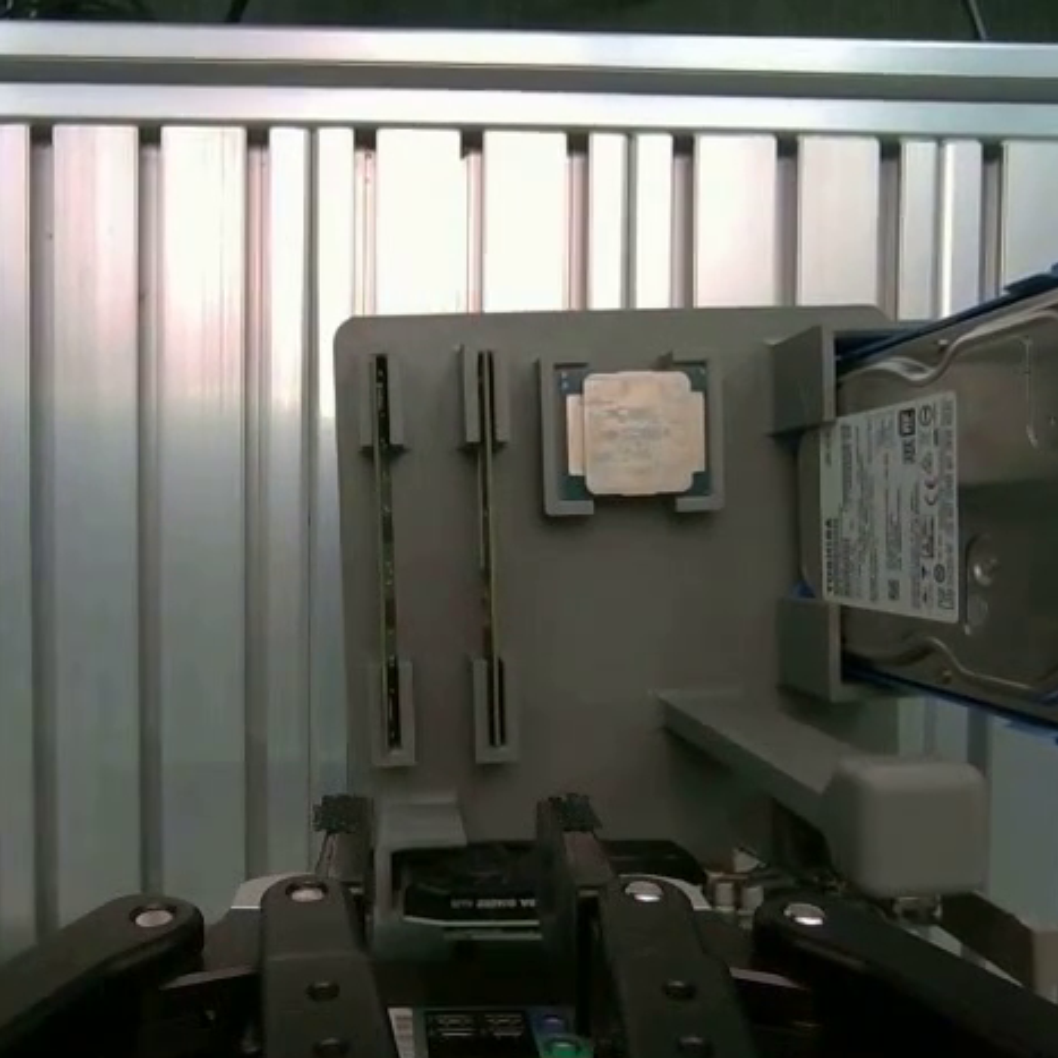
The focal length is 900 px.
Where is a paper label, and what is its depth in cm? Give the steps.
Position in the image: (891, 504)
Edge pixels: (884, 408), (884, 612)
Size in the image = 612 − 408 = 204 px
Actual size ≈ 6.1 cm
Depth = focal length × actual size ÷ size in the image = 900 × 6.1 ÷ 204 = 26.9 cm
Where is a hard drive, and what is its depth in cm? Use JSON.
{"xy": [1022, 456], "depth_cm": 20.9}
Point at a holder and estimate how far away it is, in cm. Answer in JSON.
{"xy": [642, 612], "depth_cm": 32.8}
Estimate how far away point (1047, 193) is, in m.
0.339
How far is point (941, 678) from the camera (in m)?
0.244
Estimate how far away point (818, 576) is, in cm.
31.0
